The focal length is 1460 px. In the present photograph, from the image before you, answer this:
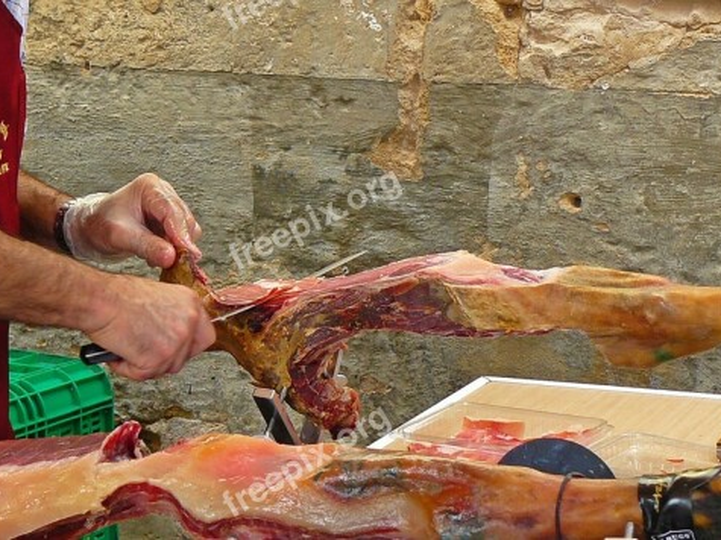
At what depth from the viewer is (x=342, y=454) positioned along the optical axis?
202 centimetres

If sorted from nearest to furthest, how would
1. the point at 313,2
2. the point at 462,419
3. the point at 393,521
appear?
the point at 393,521 → the point at 462,419 → the point at 313,2

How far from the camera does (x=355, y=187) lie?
4.30 metres

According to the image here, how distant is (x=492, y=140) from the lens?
414 centimetres

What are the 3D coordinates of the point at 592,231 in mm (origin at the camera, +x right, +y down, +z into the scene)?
(647, -108, 4088)

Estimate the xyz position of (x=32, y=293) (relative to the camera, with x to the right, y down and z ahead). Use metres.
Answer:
(-0.54, 0.04, 2.40)

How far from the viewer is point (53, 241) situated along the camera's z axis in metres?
3.13

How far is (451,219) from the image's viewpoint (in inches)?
166

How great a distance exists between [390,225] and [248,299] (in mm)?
1683

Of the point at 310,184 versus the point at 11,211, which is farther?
the point at 310,184

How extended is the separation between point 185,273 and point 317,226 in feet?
5.58

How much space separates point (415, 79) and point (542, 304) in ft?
5.81

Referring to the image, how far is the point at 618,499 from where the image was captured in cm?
173

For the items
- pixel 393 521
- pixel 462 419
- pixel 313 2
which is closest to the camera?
pixel 393 521

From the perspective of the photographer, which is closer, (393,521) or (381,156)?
(393,521)

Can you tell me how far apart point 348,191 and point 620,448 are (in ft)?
6.38

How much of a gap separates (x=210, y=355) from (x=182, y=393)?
0.18 meters

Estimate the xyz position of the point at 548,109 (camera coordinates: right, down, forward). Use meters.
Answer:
(0.52, -0.44, 4.07)

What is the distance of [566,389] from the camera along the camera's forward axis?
3184 mm

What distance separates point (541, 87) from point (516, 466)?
223cm

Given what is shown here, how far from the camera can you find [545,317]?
8.33 ft

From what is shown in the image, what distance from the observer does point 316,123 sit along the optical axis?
4.30 meters

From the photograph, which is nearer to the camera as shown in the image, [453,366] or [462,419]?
[462,419]
